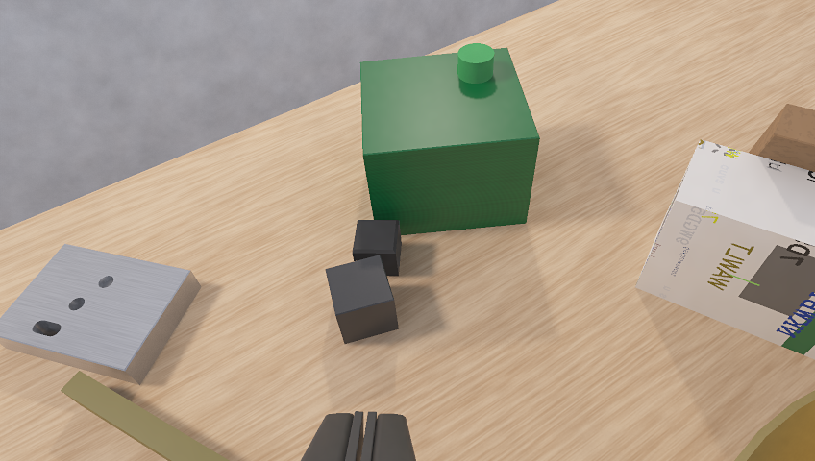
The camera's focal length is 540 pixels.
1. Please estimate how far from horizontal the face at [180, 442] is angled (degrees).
0 degrees
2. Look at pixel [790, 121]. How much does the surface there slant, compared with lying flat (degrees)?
31 degrees
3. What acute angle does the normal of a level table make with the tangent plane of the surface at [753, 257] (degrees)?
0 degrees
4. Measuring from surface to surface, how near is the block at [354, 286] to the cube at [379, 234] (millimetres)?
5 millimetres
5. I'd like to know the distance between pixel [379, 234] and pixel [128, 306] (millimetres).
125 millimetres
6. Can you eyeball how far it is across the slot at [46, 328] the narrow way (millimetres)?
7 millimetres
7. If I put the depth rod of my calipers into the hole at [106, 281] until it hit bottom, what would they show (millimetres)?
3 millimetres
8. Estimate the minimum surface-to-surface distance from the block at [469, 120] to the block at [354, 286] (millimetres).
32 millimetres
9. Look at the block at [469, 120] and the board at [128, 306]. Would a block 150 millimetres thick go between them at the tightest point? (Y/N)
N
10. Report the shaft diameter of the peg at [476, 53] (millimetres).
19 millimetres
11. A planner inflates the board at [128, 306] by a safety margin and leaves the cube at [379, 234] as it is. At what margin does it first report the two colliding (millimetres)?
82 millimetres
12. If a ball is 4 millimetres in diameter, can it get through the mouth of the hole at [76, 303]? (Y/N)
Y
